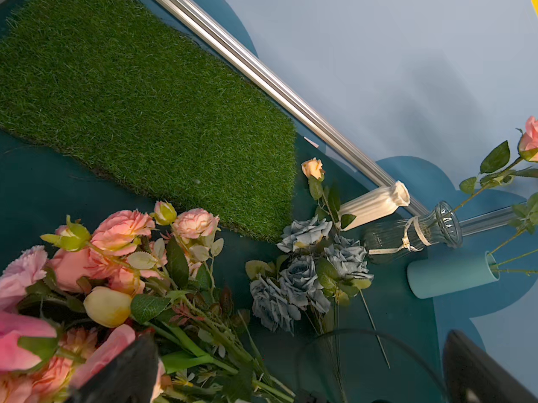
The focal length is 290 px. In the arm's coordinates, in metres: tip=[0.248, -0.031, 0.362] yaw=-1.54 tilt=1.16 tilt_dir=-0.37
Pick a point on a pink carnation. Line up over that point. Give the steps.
Pink carnation: pixel (24, 272)
Spot straight below the gripper: (92, 349)
Gap right in the image ≈ -0.080 m
Gap up in the image ≈ 0.045 m
Image right, in the arm's axes = (cos(yaw), sin(yaw)) = (cos(-1.54), sin(-1.54)) = (0.031, -1.000)
Image up, in the arm's axes = (-sin(yaw), cos(yaw)) = (1.000, 0.031)
Move = gap right × image right + gap up × image up = -0.080 × (0.031, -1.000) + 0.045 × (1.000, 0.031) = (0.043, 0.081) m
New position = tip + move = (0.248, -0.031) + (0.043, 0.081) = (0.291, 0.050) m
Length of the move = √(0.043² + 0.081²) = 0.092 m
Lined up before the move (within 0.02 m)? 0.092 ≥ 0.02, so no
